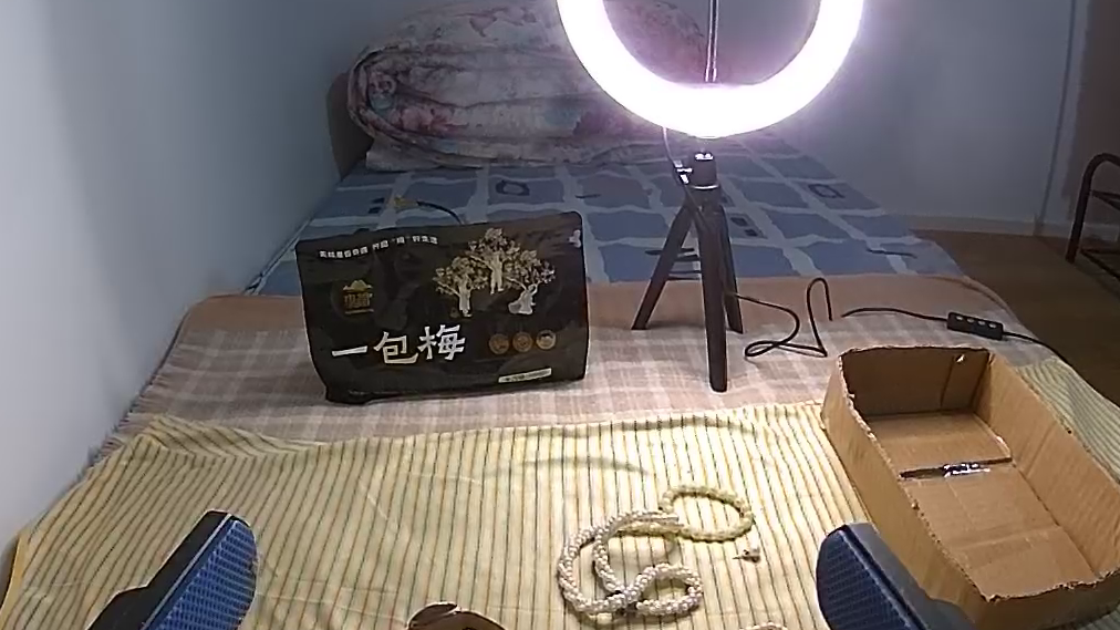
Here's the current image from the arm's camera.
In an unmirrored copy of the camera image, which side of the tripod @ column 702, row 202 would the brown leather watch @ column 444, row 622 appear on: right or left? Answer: left
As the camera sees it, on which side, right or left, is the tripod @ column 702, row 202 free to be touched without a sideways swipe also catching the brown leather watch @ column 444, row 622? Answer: right
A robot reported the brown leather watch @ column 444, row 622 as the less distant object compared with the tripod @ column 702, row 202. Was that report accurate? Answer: yes
